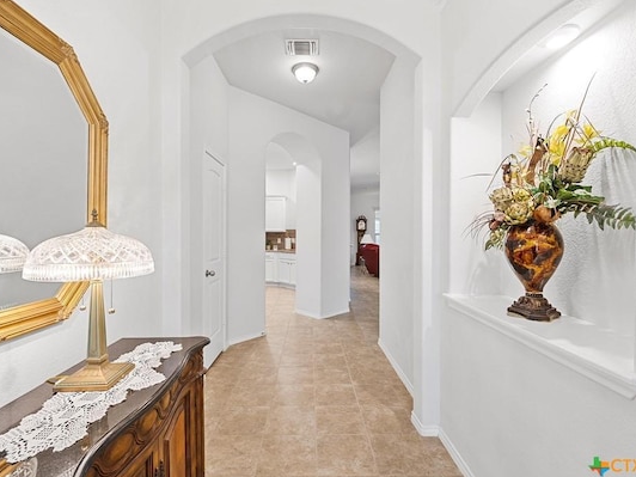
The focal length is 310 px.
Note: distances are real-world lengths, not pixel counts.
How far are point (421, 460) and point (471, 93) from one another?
217 cm

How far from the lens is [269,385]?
9.23 feet

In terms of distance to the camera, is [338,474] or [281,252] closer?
[338,474]

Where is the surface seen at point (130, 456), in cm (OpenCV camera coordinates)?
(-55, 64, 91)

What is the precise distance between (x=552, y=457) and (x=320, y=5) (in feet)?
8.77

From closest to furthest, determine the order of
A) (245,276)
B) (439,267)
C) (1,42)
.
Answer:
(1,42) < (439,267) < (245,276)

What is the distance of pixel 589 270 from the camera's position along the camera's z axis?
53.8 inches

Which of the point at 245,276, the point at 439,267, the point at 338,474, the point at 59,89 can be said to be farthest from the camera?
the point at 245,276

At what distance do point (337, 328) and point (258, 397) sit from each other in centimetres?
206

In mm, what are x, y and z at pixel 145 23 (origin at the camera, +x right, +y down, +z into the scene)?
(-1103, -1371, 1943)

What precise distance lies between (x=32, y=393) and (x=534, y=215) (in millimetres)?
1961

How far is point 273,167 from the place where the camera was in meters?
8.27

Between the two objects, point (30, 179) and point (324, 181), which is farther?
point (324, 181)

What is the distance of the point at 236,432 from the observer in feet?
7.09

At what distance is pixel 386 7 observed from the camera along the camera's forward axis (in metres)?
2.13

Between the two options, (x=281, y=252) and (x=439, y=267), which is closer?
(x=439, y=267)

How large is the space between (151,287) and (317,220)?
10.5ft

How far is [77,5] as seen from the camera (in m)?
1.37

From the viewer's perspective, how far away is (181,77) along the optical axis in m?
2.18

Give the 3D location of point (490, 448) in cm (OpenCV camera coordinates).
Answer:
(83, 102, 154)

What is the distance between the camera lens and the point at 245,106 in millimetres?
3941

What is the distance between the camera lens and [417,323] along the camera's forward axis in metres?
2.22

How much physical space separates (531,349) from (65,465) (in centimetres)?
152
